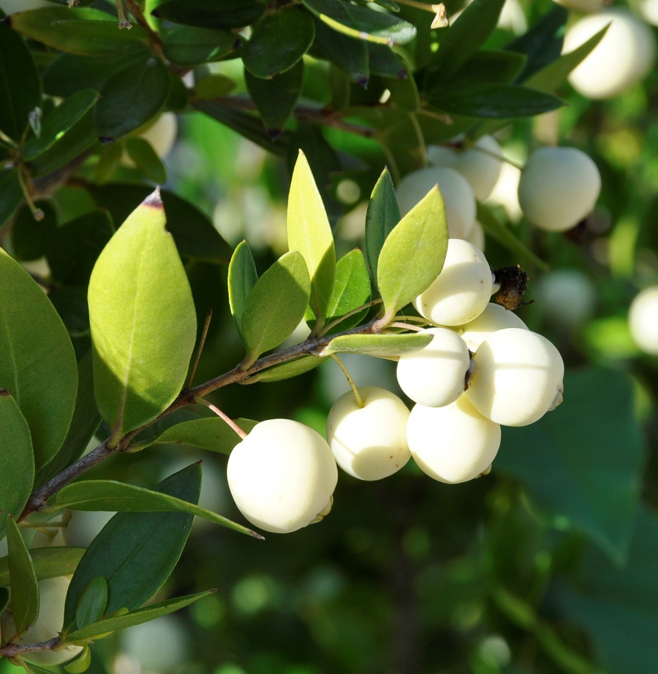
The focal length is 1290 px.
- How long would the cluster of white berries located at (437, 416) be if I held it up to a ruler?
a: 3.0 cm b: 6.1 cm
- a
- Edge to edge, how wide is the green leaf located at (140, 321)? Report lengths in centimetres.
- 0.9 cm
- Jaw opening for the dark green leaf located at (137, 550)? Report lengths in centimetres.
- 0.8 cm
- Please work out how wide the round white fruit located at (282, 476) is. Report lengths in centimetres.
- 1.0 cm
